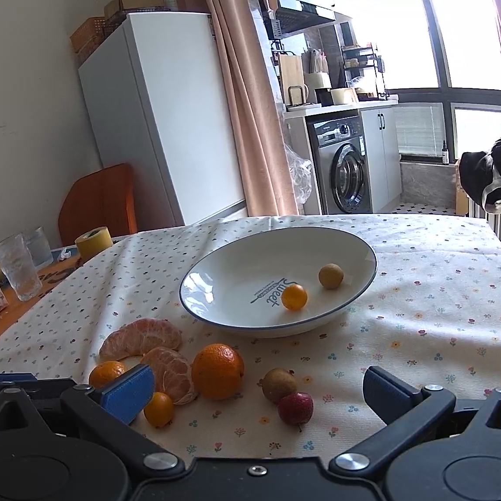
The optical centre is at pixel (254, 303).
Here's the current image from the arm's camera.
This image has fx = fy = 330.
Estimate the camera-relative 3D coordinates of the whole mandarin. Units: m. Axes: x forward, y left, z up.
[0.231, 0.028, -0.060]
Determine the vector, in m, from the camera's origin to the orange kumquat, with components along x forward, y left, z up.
[0.314, -0.036, -0.008]
